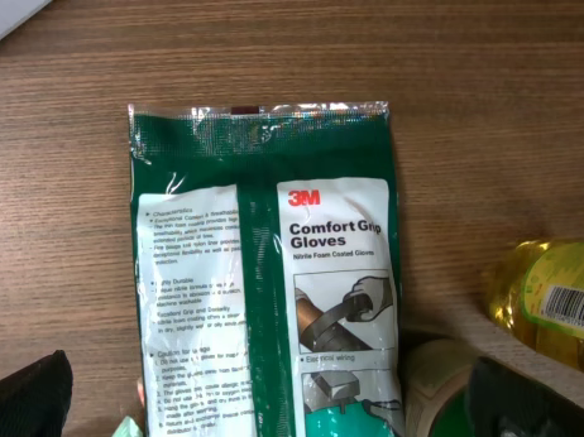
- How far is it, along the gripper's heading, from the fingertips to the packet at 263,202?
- 4.8in
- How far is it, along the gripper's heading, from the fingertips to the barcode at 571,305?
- 2.9in
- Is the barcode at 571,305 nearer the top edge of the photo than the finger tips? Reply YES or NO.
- YES
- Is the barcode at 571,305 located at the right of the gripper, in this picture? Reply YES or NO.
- YES
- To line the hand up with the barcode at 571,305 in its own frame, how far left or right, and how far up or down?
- 5.1in to the right, then 1.3in down
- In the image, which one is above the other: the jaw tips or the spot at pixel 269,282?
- the spot at pixel 269,282
